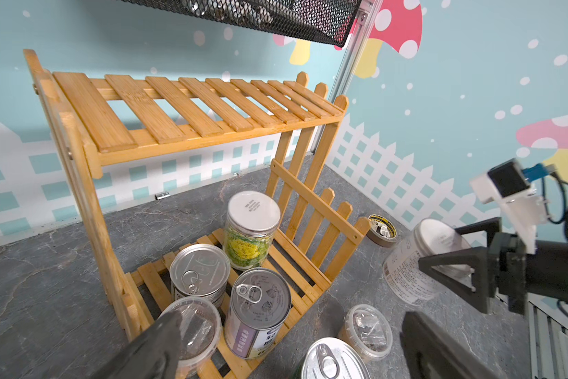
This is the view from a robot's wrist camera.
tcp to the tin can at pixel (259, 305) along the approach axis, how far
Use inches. 5 inches
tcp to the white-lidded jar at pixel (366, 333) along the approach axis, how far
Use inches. 6 inches
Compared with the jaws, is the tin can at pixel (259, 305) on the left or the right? left
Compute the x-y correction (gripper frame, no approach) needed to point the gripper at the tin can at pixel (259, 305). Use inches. 1 inch to the left, then 6 inches down
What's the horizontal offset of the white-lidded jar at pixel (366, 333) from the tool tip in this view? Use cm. 11 centimeters to the right
